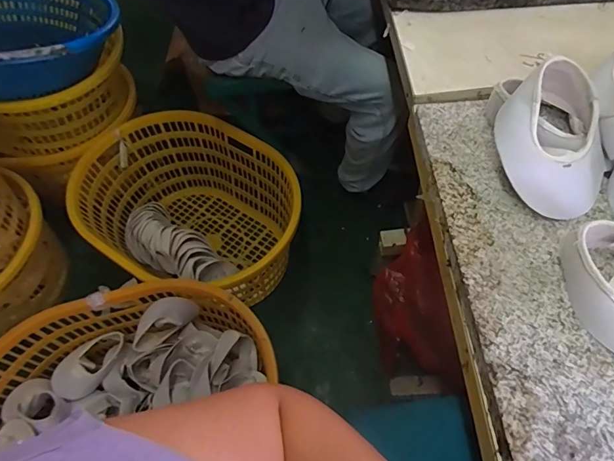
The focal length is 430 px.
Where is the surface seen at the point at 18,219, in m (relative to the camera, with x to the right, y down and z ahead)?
(-0.699, -0.027, 1.065)

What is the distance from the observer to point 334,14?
1075 millimetres

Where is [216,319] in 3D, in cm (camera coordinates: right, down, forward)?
(-22.0, 21.7, 104.7)

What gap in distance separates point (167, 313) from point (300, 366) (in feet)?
1.276

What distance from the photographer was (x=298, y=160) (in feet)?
5.173

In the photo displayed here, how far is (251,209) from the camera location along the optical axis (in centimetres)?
138.7

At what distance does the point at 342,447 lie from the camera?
0.307 meters

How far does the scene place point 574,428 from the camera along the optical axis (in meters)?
0.333

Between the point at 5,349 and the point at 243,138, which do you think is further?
the point at 243,138

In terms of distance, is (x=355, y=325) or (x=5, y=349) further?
(x=355, y=325)

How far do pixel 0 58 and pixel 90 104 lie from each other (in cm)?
28.1

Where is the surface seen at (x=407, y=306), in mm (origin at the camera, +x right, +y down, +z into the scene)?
(246, 185, 1025)

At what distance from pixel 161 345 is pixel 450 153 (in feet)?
2.614

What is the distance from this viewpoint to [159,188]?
1402 mm

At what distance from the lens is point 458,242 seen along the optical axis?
43.1cm

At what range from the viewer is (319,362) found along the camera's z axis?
113.6 cm

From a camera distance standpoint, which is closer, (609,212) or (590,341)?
(590,341)

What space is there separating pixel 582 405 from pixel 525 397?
45 millimetres

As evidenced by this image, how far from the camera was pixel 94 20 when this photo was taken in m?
1.152

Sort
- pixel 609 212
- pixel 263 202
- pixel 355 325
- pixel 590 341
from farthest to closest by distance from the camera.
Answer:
pixel 263 202
pixel 355 325
pixel 609 212
pixel 590 341

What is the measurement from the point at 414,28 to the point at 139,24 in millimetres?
975

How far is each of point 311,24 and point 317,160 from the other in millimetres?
662

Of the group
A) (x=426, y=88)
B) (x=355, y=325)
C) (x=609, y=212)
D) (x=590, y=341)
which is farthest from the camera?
(x=355, y=325)
